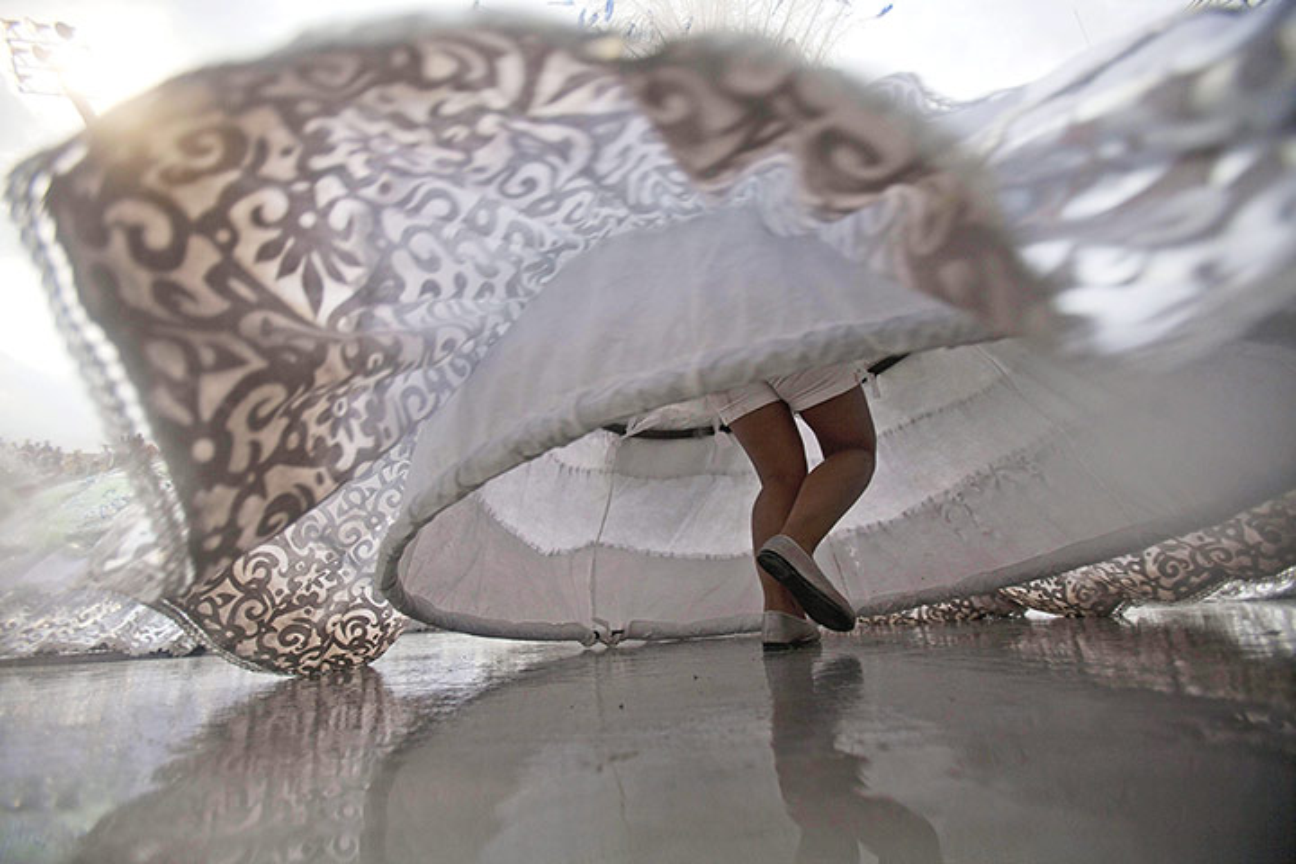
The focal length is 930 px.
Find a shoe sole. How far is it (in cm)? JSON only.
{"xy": [807, 593], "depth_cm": 177.3}
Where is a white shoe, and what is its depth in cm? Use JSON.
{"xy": [807, 582], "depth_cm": 174.6}
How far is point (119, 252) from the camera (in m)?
1.146
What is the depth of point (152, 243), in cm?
115.4
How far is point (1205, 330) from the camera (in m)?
0.930
